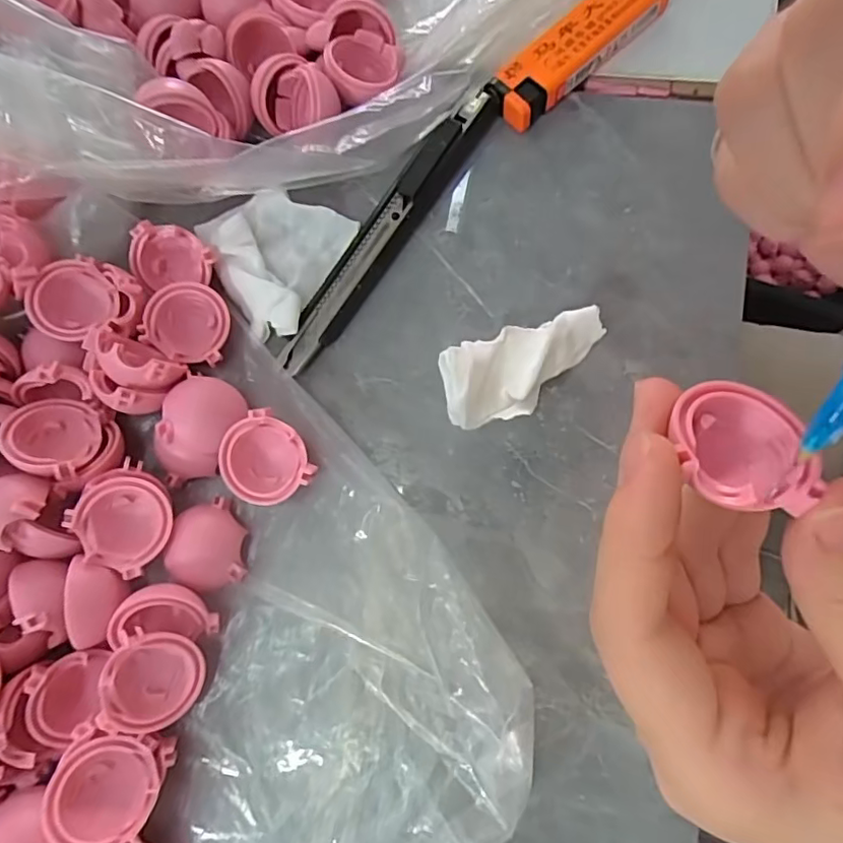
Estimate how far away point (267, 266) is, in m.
0.214
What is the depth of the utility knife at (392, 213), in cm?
21.7
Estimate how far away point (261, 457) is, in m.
0.192
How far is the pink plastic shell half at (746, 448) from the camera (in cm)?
12.3
